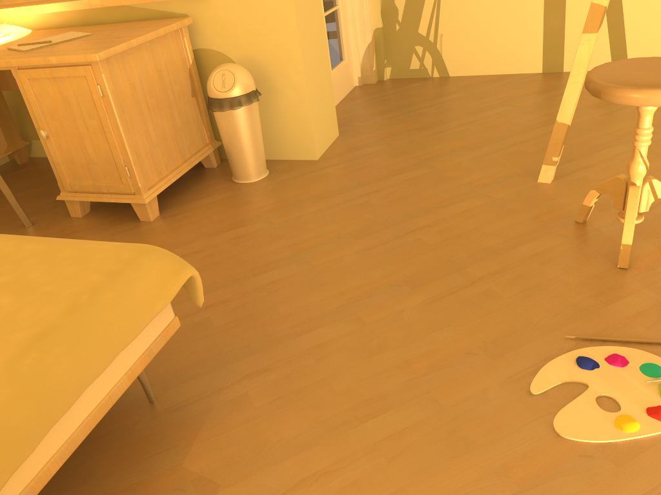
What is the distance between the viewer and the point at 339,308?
178cm

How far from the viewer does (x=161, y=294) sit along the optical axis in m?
1.33

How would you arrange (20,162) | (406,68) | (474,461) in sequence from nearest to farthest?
(474,461) → (20,162) → (406,68)

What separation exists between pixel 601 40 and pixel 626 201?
6.64 feet

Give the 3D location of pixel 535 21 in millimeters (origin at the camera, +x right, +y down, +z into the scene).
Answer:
(1240, -1369, 3464)

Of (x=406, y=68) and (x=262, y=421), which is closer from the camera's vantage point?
(x=262, y=421)

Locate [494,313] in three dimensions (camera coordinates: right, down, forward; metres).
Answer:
(0.48, 0.19, 1.66)

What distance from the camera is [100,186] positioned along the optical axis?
2467mm

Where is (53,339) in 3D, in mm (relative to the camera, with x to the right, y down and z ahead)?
(-540, 180, 1115)

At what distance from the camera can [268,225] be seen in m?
2.32

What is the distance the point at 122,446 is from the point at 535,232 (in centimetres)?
147

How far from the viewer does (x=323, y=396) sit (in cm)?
147

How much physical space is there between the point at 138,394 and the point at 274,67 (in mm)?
1679

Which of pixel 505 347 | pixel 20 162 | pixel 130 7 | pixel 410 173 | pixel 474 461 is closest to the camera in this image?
pixel 474 461

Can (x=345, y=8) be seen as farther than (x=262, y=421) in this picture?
Yes

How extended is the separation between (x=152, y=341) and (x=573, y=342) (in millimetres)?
1089

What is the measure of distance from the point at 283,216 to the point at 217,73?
2.34 feet

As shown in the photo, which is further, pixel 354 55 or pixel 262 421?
pixel 354 55

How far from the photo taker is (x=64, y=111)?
2.32 meters

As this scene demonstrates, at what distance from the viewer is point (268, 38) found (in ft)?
8.52

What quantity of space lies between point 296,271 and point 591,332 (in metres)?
0.95

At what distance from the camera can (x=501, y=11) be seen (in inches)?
138

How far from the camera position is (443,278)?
1.84m
